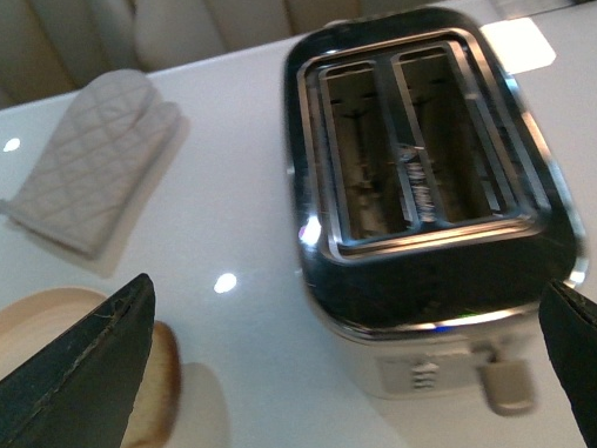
### Does the end effector have to travel left to line up with the toaster at (x=437, y=227)?
No

### Find the gripper-frame vertical offset from the pointing axis to the bread at (x=155, y=407). [metres]
0.248 meters down

### Would the gripper have to move left or right to meet the bread at (x=155, y=407)?
Left

### Suppose you drive the end effector forward by 0.06 meters. Would you still come up short of the toaster at (x=437, y=227)?
Yes

